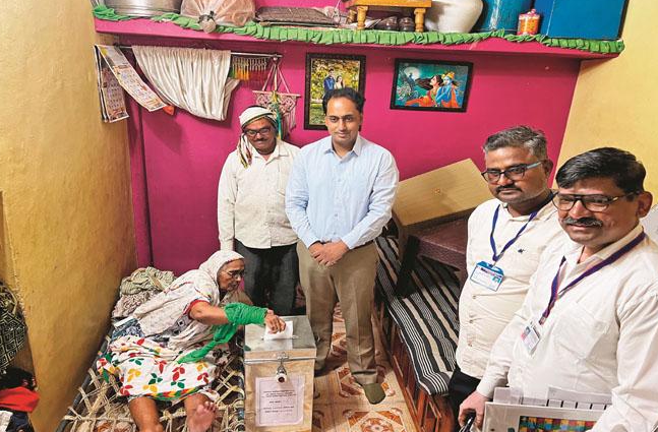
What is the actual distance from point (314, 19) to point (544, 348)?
2.18m

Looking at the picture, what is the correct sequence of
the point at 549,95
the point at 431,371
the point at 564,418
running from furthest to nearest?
the point at 549,95 → the point at 431,371 → the point at 564,418

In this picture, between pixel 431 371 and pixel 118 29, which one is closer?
pixel 431 371

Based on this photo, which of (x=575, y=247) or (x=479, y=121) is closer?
(x=575, y=247)

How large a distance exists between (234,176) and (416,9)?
1411 mm

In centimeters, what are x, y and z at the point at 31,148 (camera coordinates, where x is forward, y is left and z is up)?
(188, 121, 27)

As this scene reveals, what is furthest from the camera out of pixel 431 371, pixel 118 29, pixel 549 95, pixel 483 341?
pixel 549 95

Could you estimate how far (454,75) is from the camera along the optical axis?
10.1 ft

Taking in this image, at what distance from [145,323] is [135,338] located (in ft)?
0.29

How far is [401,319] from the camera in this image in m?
2.55

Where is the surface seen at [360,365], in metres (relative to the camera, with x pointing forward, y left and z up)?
(2.59, -0.17, -0.83)

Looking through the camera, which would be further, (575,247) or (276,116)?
(276,116)

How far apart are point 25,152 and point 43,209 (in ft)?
0.89

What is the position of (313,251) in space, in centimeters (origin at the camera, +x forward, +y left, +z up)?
(231, 8, -18)

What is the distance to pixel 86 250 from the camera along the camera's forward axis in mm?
2475

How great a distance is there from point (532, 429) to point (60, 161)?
2.16 meters

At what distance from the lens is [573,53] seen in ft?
9.05

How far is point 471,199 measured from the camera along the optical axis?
274cm

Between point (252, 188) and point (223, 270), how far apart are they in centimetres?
55

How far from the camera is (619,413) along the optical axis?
1.13 meters

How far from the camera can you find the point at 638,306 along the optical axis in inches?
43.9

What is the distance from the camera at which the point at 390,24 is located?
8.88 ft

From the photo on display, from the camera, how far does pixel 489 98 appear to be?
3.15m
